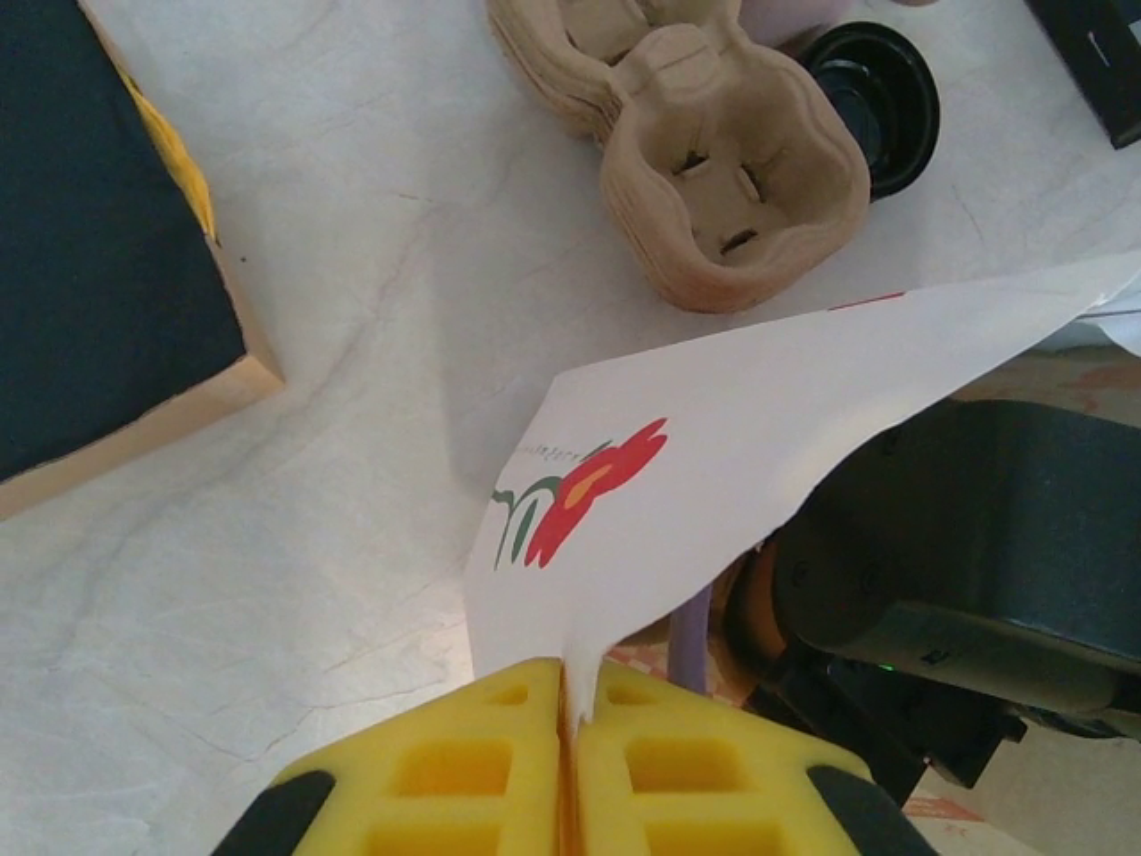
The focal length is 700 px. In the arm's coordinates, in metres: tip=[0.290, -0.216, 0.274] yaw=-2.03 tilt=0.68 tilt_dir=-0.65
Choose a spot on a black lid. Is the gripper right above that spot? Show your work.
Black lid: at (874, 75)
Spot straight below the gripper: (484, 613)
Gap right in the image ≈ 0.204 m
Gap up in the image ≈ 0.282 m
Image right, in the arm's axes = (cos(yaw), sin(yaw)) = (cos(-2.03), sin(-2.03)) = (-0.443, -0.896)
Image up, in the arm's axes = (-sin(yaw), cos(yaw)) = (0.896, -0.443)
Move = gap right · image right + gap up · image up = 0.204 · (-0.443, -0.896) + 0.282 · (0.896, -0.443) = (0.162, -0.308) m
Goal = tip + move = (0.290, -0.216) + (0.162, -0.308) = (0.452, -0.524) m
Length of the move = √(0.162² + (-0.308)²) = 0.348 m
Lined up (within 0.02 m)? 0.348 ≥ 0.02, so no
